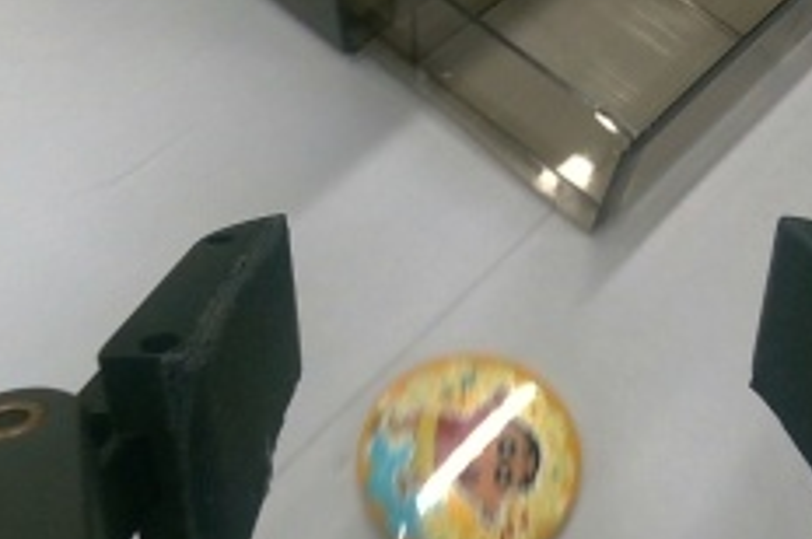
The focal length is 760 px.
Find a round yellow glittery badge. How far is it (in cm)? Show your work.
Location: (470, 449)
Opposite edges: (358, 462), (579, 462)
Span in the image = 579 - 358 = 221 px
Actual span ≈ 4.3 cm
Depth = focal length × actual span / span in the image = 760 × 4.3 / 221 = 14.8 cm
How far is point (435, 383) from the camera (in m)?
0.155
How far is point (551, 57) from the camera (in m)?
0.202
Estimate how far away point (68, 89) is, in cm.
19.0
